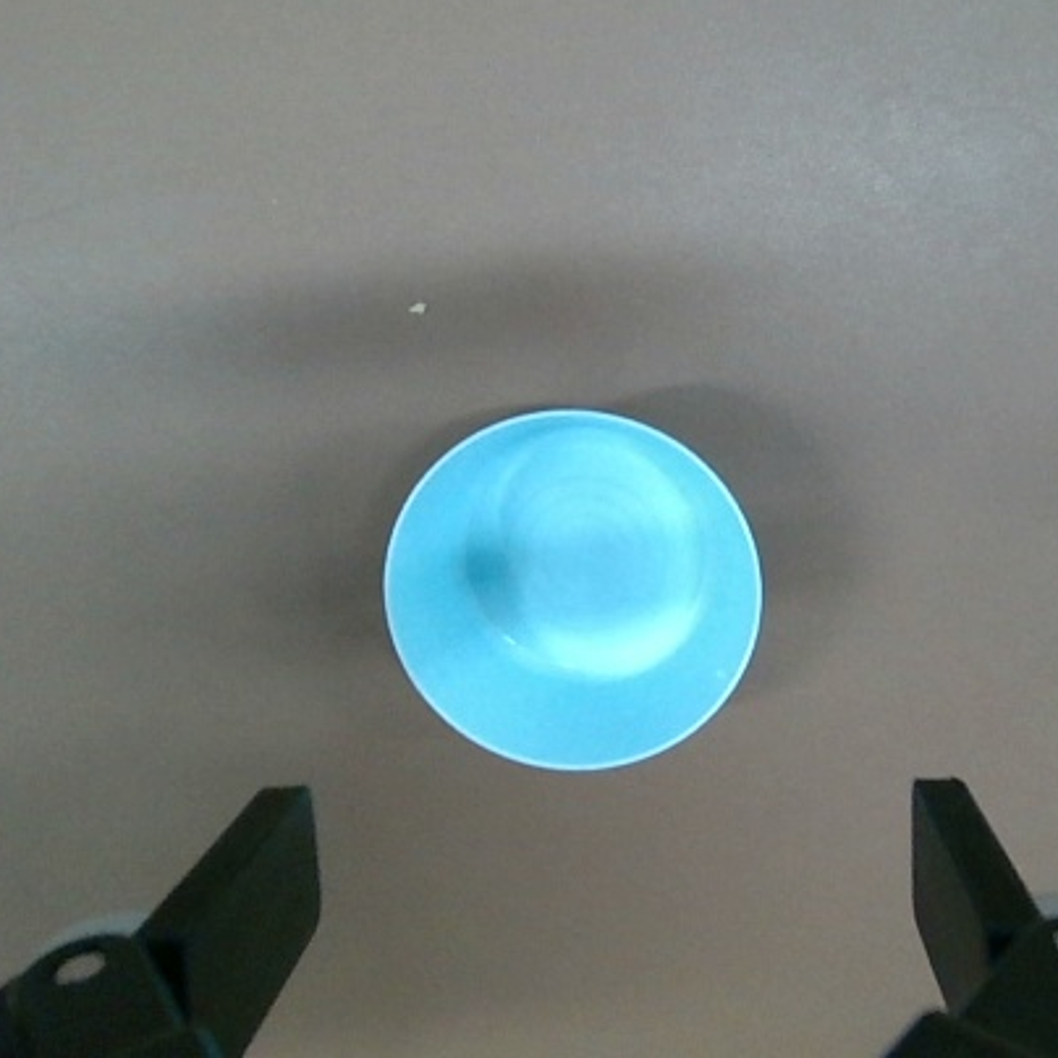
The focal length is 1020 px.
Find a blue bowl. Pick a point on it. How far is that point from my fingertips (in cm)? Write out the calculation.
Where the fingertips would meet: pixel (615, 802), depth: about 16.4 cm
Blue bowl: pixel (572, 585), depth: about 37.4 cm
Ahead = object depth - fingertip depth = 37.4 - 16.4 = 21.0 cm
Right of the fingertips: about -3.0 cm
Down from the fingertips: about -0.4 cm
Straight-line distance = sqrt(ahead^2 + right^2 + down^2) = sqrt(21.0^2 + (-3.0)^2 + (-0.4)^2) = 21.2 cm
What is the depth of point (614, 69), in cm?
34.0
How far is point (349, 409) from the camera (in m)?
0.36
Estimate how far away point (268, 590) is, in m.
0.38
